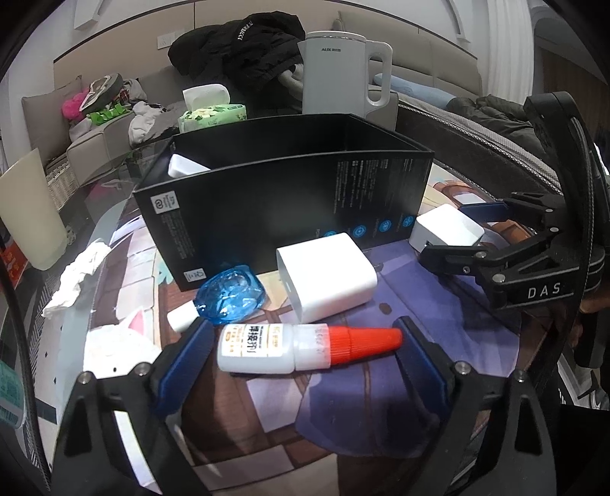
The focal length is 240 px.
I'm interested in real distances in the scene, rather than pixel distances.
Q1. Report the point-to-point distance between pixel (495, 260) and pixel (337, 125).
A1. about 19cm

Q2. Report the point-to-point distance between pixel (200, 238) and pixel (200, 110).
A2. about 39cm

Q3. Report the point-to-point distance between pixel (297, 371) and pixel (108, 259).
A3. about 19cm

Q4. Check whether pixel (297, 371) lies at a greater depth than pixel (108, 259). Answer yes or no.
A4. no

